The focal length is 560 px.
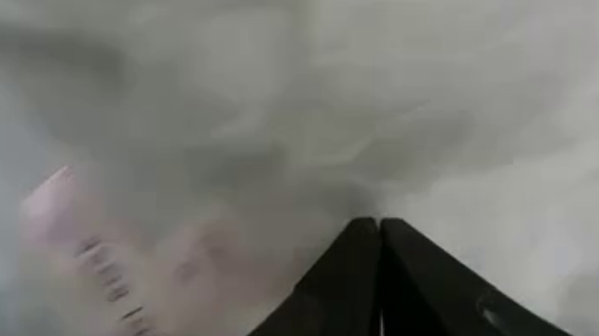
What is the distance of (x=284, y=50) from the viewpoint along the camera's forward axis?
119mm

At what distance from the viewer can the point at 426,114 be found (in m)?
0.126

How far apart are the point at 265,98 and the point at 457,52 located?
47mm

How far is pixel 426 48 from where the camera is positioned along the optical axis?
0.414ft

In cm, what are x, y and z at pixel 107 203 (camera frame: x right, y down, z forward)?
(-3.6, 0.7, 10.8)

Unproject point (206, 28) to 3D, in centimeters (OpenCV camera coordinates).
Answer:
(-1.9, -2.9, 11.5)

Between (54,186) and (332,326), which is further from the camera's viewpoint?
(54,186)

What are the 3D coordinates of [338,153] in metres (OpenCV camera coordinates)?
(0.009, -0.003, 0.119)

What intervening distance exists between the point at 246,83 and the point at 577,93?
0.276ft

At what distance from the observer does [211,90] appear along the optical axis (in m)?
0.115

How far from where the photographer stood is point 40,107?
10.8 centimetres

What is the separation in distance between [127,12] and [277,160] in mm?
42

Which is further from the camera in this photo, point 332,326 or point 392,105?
point 392,105

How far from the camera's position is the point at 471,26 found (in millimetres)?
129

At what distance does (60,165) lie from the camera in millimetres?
107

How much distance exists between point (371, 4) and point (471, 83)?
0.098 feet

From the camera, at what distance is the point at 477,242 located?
0.417 feet

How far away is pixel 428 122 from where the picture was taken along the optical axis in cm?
12.6

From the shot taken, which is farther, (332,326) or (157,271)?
(157,271)

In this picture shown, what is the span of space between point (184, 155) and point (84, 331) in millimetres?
37
